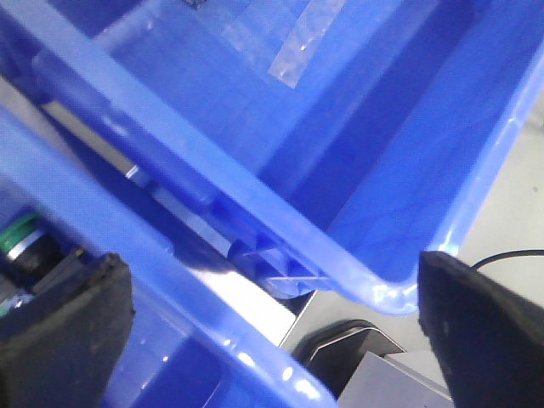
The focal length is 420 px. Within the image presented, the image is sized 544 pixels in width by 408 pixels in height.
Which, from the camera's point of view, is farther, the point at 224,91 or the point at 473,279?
the point at 224,91

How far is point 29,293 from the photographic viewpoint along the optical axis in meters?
0.26

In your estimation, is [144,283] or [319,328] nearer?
[144,283]

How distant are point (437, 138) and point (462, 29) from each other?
0.23 meters

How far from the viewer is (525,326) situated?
2.73 inches

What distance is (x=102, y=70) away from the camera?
18.2 cm

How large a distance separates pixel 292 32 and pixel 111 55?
0.17 metres

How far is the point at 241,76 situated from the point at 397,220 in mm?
202

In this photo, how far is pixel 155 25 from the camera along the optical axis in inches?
14.38

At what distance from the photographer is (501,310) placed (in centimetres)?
7.5

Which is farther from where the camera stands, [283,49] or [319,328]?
[319,328]

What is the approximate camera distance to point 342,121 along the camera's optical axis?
1.314ft

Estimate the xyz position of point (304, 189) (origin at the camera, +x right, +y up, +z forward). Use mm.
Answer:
(28, -4, 370)

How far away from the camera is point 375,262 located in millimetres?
245

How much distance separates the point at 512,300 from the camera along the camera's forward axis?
0.08 meters

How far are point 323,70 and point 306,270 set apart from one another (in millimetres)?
257

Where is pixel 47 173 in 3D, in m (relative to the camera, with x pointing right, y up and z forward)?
(-0.088, 0.004, 0.165)

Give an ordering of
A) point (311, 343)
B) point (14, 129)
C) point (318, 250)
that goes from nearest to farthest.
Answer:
1. point (14, 129)
2. point (318, 250)
3. point (311, 343)

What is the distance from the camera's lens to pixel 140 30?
360 millimetres

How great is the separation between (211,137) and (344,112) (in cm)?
13.4

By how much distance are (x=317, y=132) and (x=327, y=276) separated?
0.718ft

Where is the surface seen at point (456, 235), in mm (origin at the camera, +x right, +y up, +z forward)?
(94, -26, 215)

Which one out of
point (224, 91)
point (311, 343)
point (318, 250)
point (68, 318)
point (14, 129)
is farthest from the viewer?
point (311, 343)
